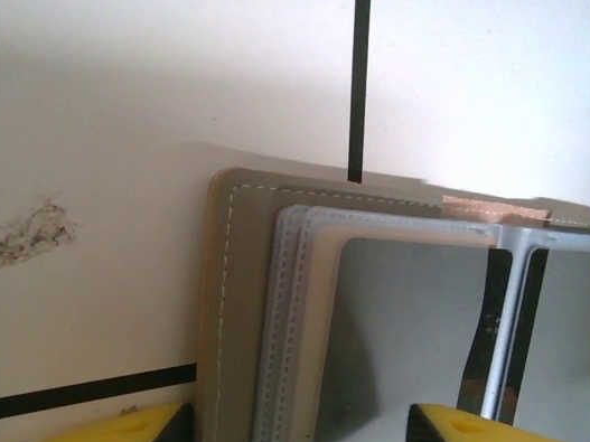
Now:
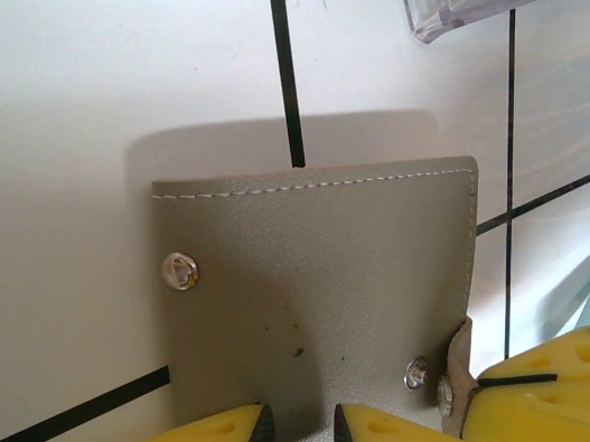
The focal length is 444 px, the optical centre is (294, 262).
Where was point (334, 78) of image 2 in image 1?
out of view
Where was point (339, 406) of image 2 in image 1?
on the gripper
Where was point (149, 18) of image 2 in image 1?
[560, 87]
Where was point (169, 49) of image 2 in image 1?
[563, 107]
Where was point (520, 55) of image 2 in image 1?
out of view
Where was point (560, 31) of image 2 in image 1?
out of view
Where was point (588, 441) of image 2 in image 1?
out of view
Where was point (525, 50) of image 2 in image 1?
out of view
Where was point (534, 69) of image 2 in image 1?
out of view
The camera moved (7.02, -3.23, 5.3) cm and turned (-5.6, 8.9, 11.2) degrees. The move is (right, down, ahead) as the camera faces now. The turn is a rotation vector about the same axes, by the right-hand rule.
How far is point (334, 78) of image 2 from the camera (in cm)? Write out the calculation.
Match in image 1: out of view, so can't triangulate
Depth by eye ≈ 10.5 cm
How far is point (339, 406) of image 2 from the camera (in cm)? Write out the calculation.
Match in image 1: it moves with the camera, so can't triangulate
Depth by eye ≈ 8.8 cm
